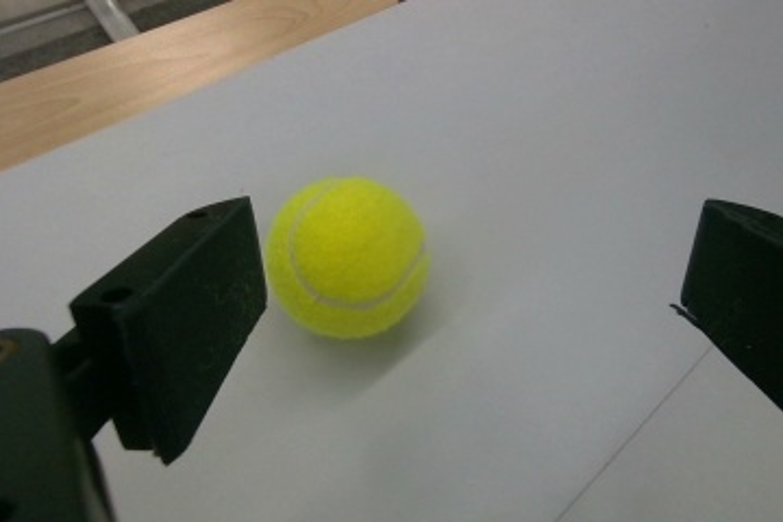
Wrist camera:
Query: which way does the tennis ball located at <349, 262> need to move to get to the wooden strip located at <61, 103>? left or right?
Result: left
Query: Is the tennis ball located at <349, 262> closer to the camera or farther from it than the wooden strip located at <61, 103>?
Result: closer
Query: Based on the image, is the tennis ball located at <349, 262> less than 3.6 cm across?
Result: Nope.
